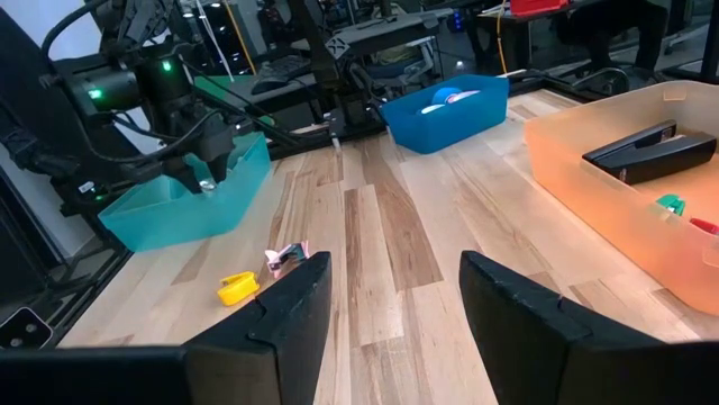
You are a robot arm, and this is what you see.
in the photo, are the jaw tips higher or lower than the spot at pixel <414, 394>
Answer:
higher
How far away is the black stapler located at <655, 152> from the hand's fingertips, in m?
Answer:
0.385 m
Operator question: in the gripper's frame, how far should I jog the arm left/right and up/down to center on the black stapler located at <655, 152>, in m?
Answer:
0.280 m right and 0.023 m down
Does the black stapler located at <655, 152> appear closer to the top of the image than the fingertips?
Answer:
yes
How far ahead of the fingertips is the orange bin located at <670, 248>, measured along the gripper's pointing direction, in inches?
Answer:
4.6 in
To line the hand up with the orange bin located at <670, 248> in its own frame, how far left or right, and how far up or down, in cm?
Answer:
19.0 cm right and 5.5 cm down
